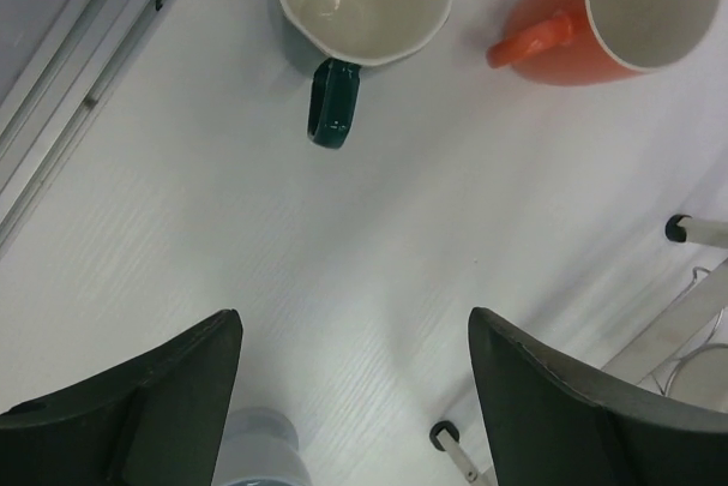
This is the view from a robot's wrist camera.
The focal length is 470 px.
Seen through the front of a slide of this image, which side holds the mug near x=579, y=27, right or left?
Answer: right
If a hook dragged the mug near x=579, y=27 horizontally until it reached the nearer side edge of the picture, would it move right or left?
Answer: right
